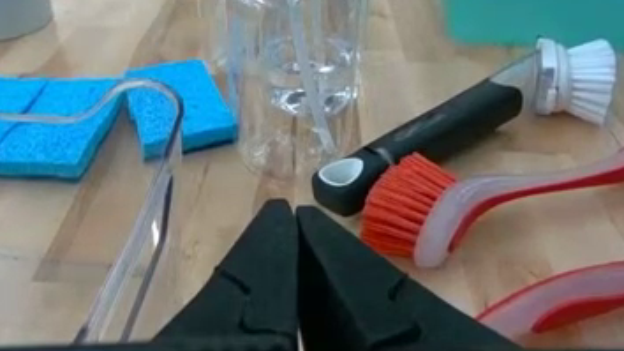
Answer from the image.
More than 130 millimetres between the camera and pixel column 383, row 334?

No

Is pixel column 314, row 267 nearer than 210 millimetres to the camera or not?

Yes

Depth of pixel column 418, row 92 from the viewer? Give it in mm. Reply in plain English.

From the viewpoint of this photo, pixel column 418, row 92 is 445 millimetres away.

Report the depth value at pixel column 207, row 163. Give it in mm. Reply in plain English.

The z-distance from the camera to pixel column 207, row 163 is 378 millimetres.

